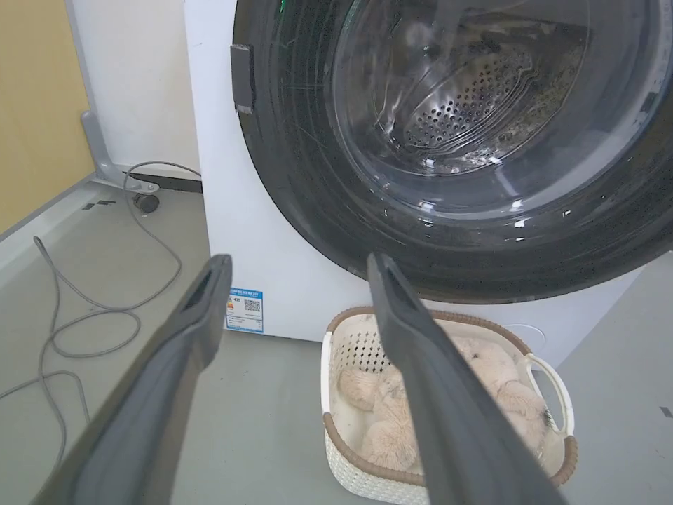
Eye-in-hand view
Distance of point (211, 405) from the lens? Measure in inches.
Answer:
About 21.8 inches
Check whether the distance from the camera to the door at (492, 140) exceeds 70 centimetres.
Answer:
No
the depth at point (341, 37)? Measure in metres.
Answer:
About 0.345 metres
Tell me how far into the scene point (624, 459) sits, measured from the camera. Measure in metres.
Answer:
About 0.569 metres
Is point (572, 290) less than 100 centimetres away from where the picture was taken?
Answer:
Yes
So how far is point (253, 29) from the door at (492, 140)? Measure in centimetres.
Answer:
About 31.5 centimetres
